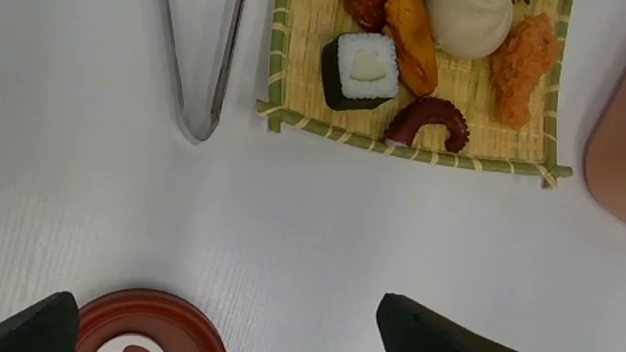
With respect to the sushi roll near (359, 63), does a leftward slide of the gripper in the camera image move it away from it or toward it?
away from it

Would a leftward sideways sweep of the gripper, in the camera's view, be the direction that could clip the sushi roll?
no

